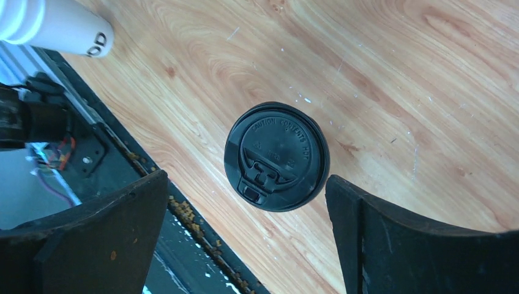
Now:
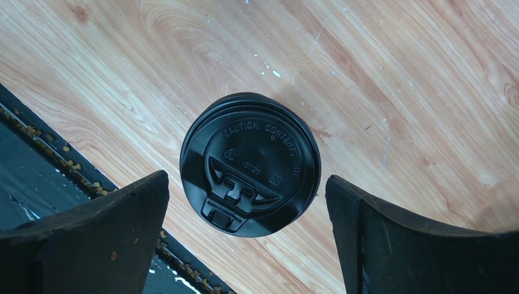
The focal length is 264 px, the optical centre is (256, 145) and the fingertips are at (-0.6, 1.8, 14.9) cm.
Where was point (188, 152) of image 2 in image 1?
[228, 143]
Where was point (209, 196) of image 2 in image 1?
[243, 177]
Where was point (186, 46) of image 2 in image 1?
[239, 86]
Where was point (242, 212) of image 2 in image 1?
[267, 190]
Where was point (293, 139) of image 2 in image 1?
[301, 130]
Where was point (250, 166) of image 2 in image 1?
[272, 153]
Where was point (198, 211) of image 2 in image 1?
[236, 189]
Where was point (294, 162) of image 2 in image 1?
[303, 148]
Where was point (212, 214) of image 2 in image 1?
[245, 190]
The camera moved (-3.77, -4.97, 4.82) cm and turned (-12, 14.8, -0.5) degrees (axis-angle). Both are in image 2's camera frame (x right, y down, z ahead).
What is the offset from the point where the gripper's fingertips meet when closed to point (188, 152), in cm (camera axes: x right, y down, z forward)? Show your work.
In image 1: (228, 143)
Lens distortion: small
With the camera's turn undone = (228, 143) rotated by (12, -14.8, 0.5) degrees = (154, 84)
Parallax in y = 84 - 152 = -68 px
Pixels from centre = 84 - 145 = -61 px
Depth = (focal length * move down - pixels from centre * move ahead) / parallax = (264 * (-4.97) - (-61) * 4.82) / (-68) = (-1312.08 - (-294.02)) / (-68) = -1018.06 / (-68) = 15.0 cm
Right of the camera = (x - centre x) * depth / focal length = (188 - 256) * 15.0 / 264 = -3.9 cm
Down from the camera = (y - centre y) * depth / focal length = (152 - 145) * 15.0 / 264 = 0.4 cm
From the fingertips = (right, down, depth) - fingertips = (-3.9, 0.4, 15.0) - (-0.6, 1.8, 14.9) = (-3.3, -1.4, 0.1) cm
Would closing now pinch that exact spot? maybe
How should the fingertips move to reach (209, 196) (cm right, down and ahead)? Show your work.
In image 1: (243, 177)
Lens distortion: small
With the camera's turn undone = (243, 177) rotated by (12, -14.8, 0.5) degrees = (172, 121)
Parallax in y = 121 - 196 = -75 px
Pixels from centre = 121 - 145 = -24 px
Depth = (focal length * move down - pixels from centre * move ahead) / parallax = (264 * (-4.97) - (-24) * 4.82) / (-75) = (-1312.08 - (-115.68)) / (-75) = -1196.4 / (-75) = 16.0 cm
Right of the camera = (x - centre x) * depth / focal length = (209 - 256) * 16.0 / 264 = -2.8 cm
Down from the camera = (y - centre y) * depth / focal length = (196 - 145) * 16.0 / 264 = 3.1 cm
From the fingertips = (right, down, depth) - fingertips = (-2.8, 3.1, 16.0) - (-0.6, 1.8, 14.9) = (-2.2, 1.3, 1.1) cm
Would closing now pinch that exact spot? maybe
